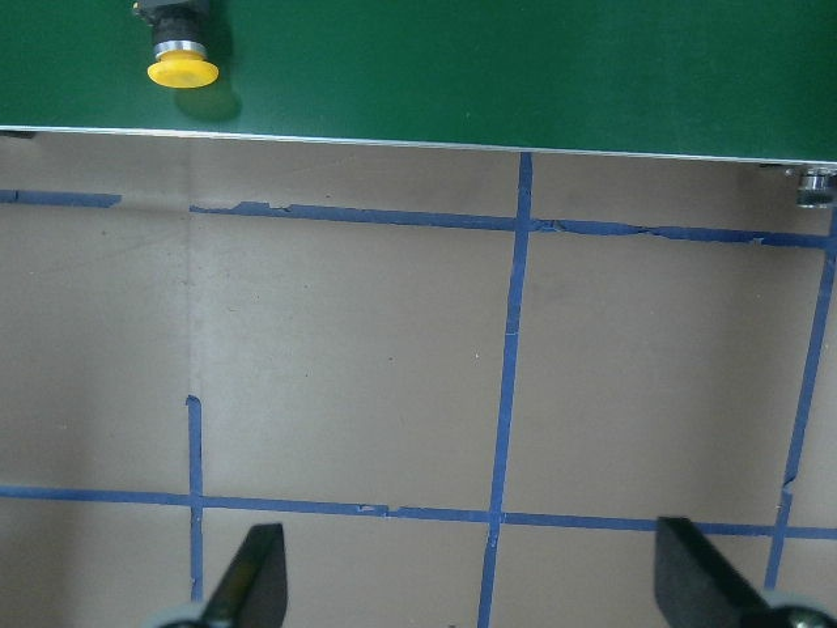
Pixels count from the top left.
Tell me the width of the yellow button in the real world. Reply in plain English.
I'd say 2.2 cm.

